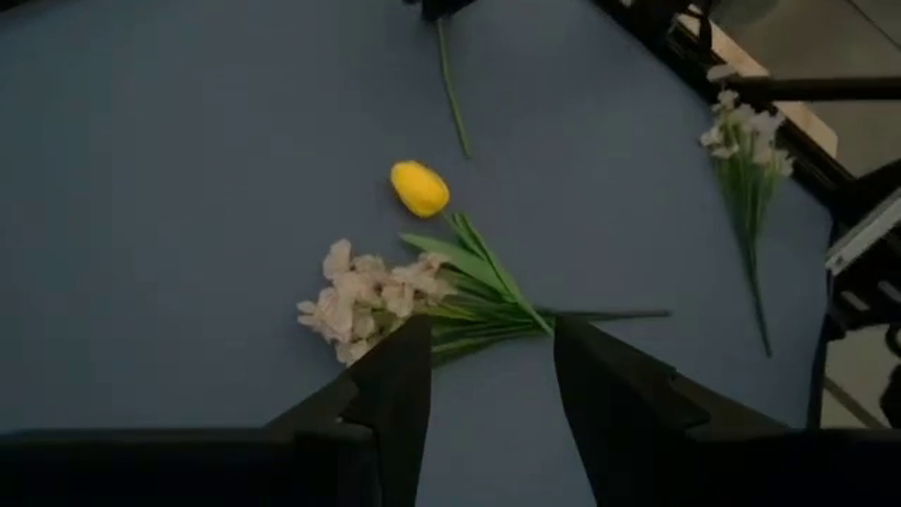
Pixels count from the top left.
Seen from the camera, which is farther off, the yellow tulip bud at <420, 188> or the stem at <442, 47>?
the stem

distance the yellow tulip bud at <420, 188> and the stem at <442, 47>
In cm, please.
18.8 centimeters

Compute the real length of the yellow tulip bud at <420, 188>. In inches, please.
1.9 inches

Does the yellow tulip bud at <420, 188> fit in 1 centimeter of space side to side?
no

